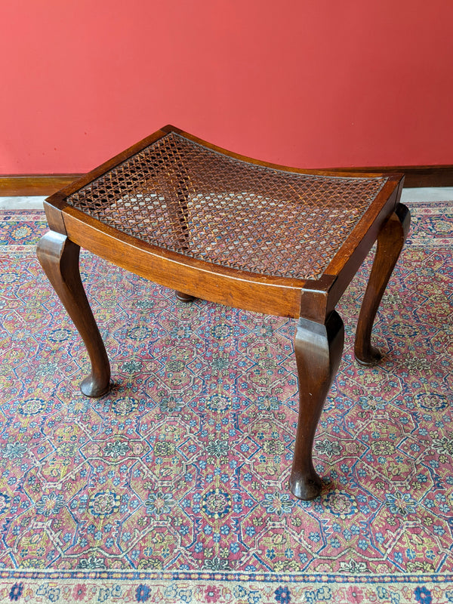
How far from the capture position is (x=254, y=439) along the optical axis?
1356mm

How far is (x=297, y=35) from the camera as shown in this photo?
80.9 inches

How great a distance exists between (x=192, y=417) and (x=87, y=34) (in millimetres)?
1582

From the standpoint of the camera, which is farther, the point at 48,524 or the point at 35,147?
the point at 35,147

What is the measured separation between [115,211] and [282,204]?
397 millimetres

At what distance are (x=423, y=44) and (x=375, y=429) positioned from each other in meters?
1.57

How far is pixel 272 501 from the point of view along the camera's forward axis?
1212mm

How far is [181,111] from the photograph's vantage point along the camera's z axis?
2232mm

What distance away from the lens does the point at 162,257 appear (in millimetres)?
1057

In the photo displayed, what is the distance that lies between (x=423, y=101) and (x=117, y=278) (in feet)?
4.78

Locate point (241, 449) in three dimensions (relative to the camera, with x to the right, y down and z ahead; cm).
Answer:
(4, 37, 133)

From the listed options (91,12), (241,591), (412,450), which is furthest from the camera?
(91,12)

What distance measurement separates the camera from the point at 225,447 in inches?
52.8

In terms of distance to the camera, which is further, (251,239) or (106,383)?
(106,383)

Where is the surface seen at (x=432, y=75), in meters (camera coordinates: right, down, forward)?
(0.84, -0.92, 2.14)

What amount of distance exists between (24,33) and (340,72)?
1.27 meters

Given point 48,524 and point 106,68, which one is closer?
point 48,524

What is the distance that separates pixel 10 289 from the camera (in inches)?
74.9

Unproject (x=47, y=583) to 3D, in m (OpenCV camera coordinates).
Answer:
(-0.37, 0.58, 1.08)

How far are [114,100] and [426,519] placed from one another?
6.32ft

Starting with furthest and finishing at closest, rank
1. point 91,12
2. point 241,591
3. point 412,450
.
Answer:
point 91,12 > point 412,450 > point 241,591

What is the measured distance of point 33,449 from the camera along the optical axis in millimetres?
1354

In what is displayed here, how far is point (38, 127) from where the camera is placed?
90.5 inches
